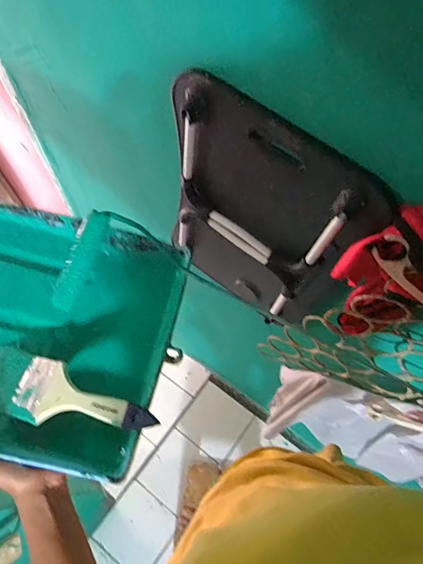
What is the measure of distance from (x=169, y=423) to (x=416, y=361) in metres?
1.583

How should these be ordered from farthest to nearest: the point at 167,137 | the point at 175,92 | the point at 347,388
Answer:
the point at 347,388
the point at 167,137
the point at 175,92

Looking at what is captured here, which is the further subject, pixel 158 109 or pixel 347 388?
pixel 347 388

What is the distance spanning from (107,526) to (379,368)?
170.2cm

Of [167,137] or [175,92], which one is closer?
[175,92]

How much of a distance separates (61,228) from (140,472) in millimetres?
1812

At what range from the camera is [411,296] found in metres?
0.589

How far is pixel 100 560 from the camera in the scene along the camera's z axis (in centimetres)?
184.5

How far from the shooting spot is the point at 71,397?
452 mm

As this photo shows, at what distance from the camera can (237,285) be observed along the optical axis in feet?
3.357

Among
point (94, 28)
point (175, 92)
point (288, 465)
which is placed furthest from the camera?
point (94, 28)

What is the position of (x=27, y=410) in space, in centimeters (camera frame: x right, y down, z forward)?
(-20.6, 14.4, 44.6)

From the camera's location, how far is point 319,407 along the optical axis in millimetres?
1290

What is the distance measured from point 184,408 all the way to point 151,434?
0.212 metres

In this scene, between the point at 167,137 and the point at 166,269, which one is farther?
the point at 167,137

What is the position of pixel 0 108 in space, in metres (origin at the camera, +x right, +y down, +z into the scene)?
(-0.802, -0.658, 1.516)

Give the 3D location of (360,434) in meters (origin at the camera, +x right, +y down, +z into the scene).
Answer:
(0.476, 0.490, 1.274)

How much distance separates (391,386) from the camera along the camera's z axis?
0.871 metres

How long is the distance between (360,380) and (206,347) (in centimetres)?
99.0

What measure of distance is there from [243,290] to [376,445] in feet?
2.315

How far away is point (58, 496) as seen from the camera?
427 millimetres

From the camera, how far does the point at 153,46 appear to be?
62.7 cm

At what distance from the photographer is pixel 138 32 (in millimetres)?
627
